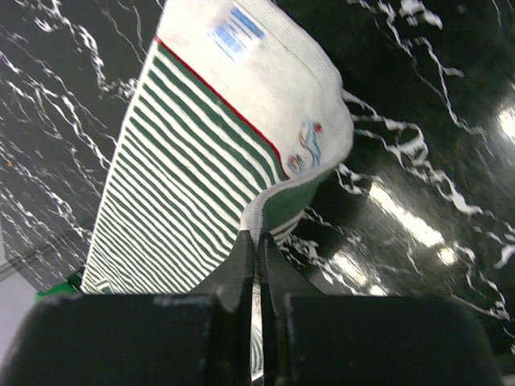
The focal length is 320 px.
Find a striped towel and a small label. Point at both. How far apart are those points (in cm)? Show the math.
Striped towel: at (236, 126), depth ≈ 28.9 cm
Small label: at (236, 34), depth ≈ 24.8 cm
Difference across the image ≈ 6.4 cm
Depth difference = 28.9 − 24.8 = 4.1 cm
Total distance = √(difference across the image² + depth difference²) = √(6.4² + 4.1²) = 7.6 cm
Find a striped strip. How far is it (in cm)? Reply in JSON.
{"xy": [191, 164], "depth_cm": 34.2}
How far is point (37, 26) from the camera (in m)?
0.362
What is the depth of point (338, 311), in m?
0.033
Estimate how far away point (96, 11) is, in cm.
30.9
